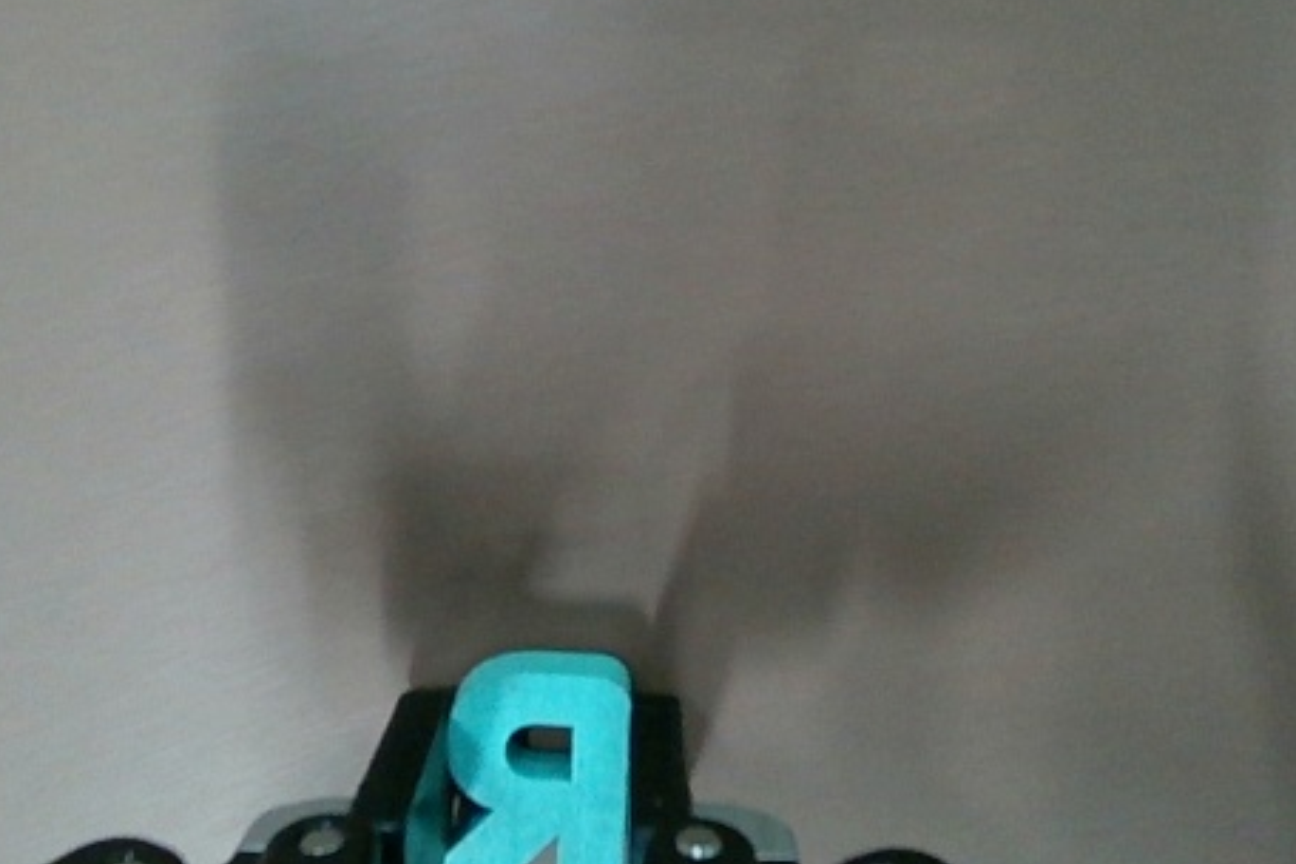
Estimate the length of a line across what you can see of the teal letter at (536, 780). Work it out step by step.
True size ≈ 2.7 cm
Edges: (535, 855), (540, 651)
Apparent size = √((540 - 535)² + (855 - 651)²) = 204 px
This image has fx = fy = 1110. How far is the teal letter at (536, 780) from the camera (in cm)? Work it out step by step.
Depth = focal length · true size / apparent size = 1110 · 2.7 / 204 = 14.7 cm
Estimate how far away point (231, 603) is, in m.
0.156
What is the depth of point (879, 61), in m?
0.143
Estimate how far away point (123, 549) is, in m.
0.154
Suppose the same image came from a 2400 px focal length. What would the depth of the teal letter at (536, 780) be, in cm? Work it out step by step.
Depth = focal length · true size / apparent size = 2400 · 2.7 / 204 = 31.8 cm
